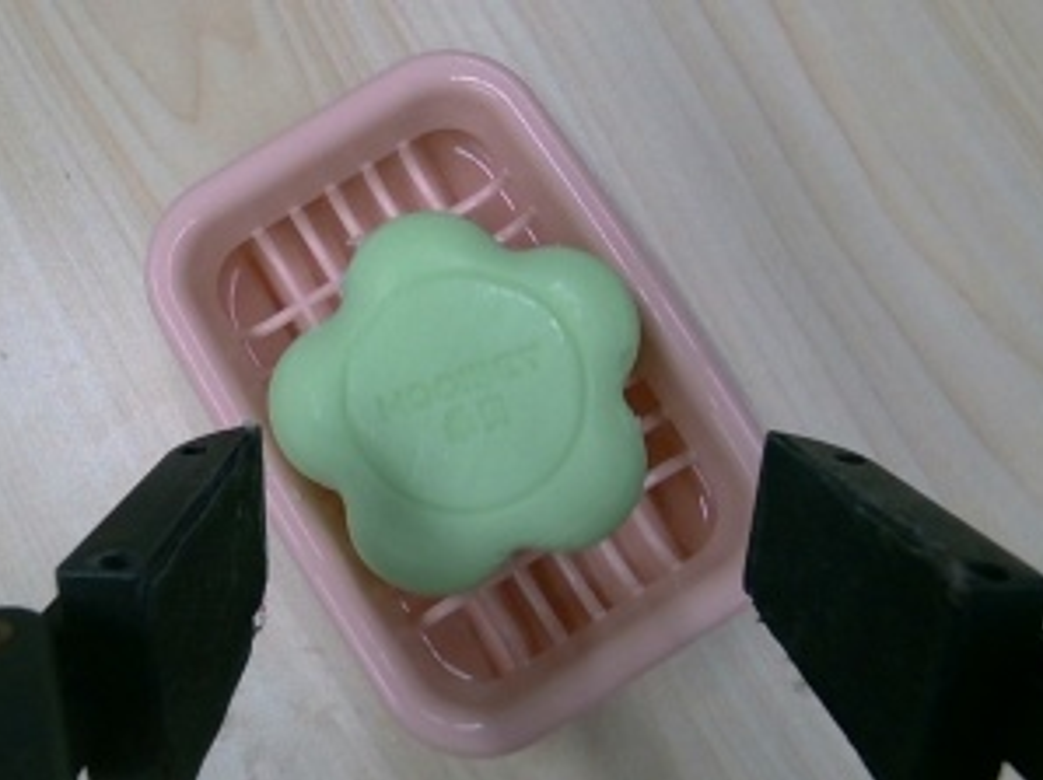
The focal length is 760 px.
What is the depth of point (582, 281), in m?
0.122
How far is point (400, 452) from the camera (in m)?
0.119
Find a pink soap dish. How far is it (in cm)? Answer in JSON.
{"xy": [491, 659], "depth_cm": 15.0}
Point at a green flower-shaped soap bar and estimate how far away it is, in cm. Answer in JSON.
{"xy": [453, 414], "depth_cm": 11.9}
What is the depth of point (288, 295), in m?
0.167
